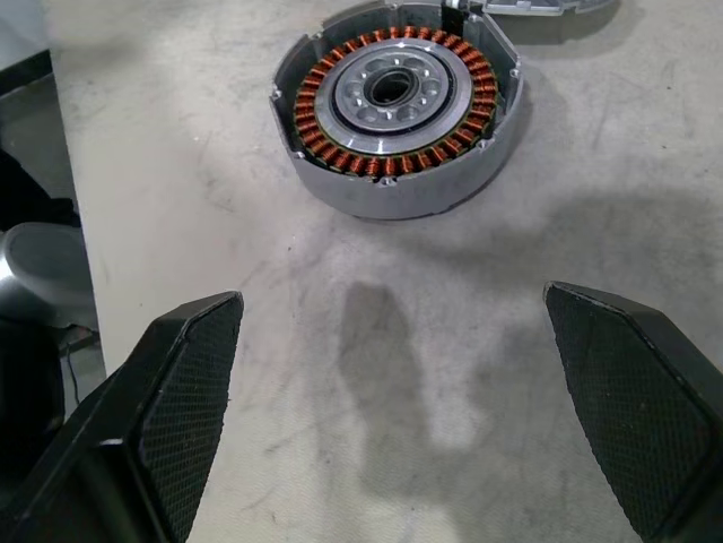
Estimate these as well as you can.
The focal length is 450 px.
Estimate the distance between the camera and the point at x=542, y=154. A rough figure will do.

7 in

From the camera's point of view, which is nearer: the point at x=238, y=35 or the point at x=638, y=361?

the point at x=638, y=361

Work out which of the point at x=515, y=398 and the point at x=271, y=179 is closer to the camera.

the point at x=515, y=398

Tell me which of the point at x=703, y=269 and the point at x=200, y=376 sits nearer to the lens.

the point at x=200, y=376

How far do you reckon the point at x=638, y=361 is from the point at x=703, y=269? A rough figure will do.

4 in

